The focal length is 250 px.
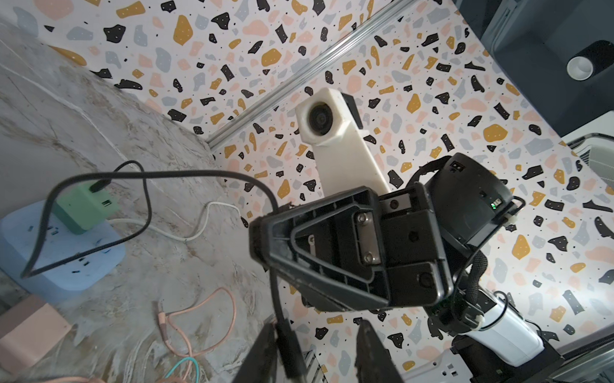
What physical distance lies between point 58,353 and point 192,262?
0.233m

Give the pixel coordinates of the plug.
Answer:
[289,348]

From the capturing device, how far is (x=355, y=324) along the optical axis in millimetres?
725

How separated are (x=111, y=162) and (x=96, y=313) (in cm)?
24.4

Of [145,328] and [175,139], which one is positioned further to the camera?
[175,139]

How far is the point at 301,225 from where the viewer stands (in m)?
0.113

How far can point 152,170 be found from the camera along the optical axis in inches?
20.28

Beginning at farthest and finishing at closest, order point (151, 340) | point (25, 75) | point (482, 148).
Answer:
1. point (482, 148)
2. point (25, 75)
3. point (151, 340)

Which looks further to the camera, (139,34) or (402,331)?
(402,331)

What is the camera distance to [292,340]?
10.5 cm

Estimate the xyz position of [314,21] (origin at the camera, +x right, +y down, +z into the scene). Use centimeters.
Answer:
(2.2, -46.6, 73.2)

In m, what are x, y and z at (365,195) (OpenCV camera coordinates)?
(0.035, 0.002, 0.148)

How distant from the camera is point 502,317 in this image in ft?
0.883

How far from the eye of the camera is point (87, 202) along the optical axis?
0.891ft

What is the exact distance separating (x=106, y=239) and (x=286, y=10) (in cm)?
63.9

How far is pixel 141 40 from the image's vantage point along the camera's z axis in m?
0.542

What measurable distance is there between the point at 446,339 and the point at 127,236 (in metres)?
0.799

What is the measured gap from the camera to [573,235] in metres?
0.656
